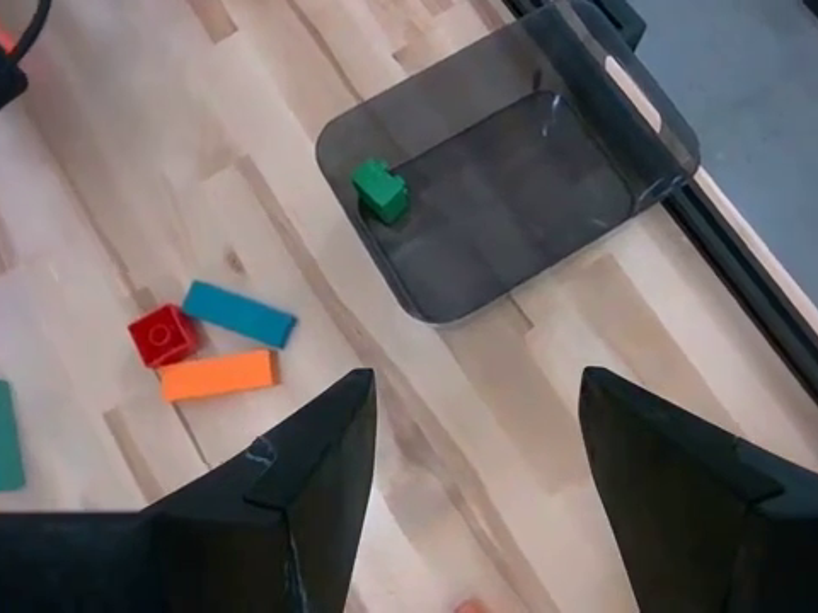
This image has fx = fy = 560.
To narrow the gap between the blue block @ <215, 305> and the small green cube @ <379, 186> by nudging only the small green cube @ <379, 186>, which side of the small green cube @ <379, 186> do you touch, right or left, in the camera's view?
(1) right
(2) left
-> 1
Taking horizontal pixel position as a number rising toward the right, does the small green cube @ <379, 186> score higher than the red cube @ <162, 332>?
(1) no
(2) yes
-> 2
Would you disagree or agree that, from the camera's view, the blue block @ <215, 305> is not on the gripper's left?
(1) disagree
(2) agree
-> 1
